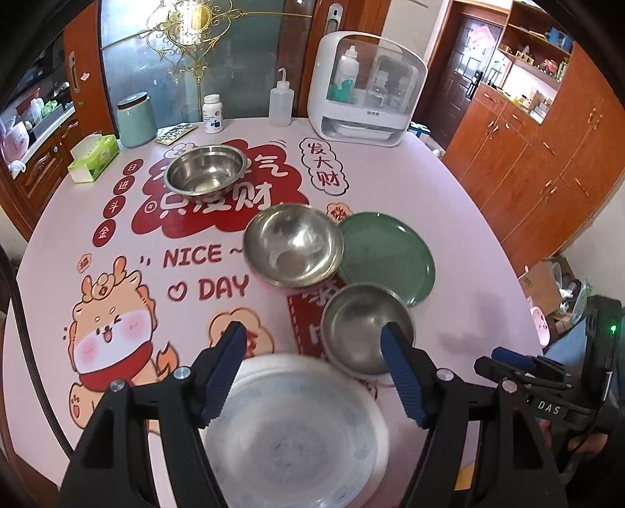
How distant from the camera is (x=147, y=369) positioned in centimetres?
23.0

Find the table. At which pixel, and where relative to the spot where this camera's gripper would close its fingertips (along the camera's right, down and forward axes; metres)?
[488, 250], offset (0.407, -0.069, 0.312)

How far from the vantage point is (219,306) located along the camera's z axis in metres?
0.294

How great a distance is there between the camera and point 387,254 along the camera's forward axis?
1.219 ft

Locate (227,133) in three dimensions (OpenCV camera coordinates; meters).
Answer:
(-0.214, -0.338, 0.524)

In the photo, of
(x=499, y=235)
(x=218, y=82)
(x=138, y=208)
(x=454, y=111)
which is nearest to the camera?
(x=138, y=208)

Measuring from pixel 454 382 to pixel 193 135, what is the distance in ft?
2.239

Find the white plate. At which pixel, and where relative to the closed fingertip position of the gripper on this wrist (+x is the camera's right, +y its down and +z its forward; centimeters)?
[296,426], offset (-1.6, 14.9, 10.0)

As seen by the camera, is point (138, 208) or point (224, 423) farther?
point (138, 208)

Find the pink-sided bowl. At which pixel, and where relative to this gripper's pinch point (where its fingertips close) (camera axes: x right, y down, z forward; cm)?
(293, 245), offset (-2.3, -6.0, 18.4)

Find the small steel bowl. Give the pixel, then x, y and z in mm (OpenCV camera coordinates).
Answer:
(365, 326), at (65, 73, 274)

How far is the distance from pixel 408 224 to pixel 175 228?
1.376 feet

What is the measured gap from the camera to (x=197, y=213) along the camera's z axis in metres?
0.369

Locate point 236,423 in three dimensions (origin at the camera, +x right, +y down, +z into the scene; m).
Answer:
(-0.085, 0.179, 0.221)

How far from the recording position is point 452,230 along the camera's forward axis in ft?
1.475

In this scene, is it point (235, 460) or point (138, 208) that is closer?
point (235, 460)

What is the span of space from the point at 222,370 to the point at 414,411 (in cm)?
7.5

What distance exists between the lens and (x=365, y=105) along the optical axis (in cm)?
47.5

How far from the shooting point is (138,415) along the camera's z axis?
0.056 m

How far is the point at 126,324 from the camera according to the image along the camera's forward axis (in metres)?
0.252

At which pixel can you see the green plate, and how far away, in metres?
[386,256], 0.370 metres

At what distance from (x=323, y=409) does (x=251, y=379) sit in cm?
9.1
